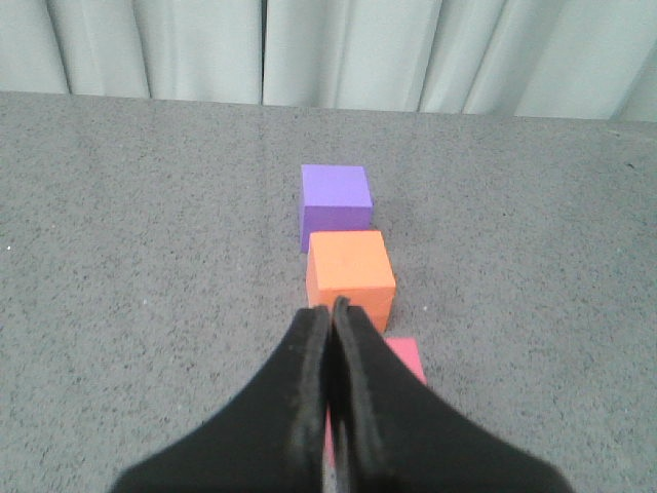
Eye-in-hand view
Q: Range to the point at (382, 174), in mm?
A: 576 millimetres
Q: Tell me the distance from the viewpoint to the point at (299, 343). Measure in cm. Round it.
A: 9 centimetres
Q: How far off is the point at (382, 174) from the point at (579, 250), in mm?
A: 219 millimetres
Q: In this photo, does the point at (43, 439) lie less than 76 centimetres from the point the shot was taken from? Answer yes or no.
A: Yes
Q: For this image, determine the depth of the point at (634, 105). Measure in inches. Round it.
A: 27 inches
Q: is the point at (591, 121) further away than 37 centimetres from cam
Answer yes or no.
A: Yes
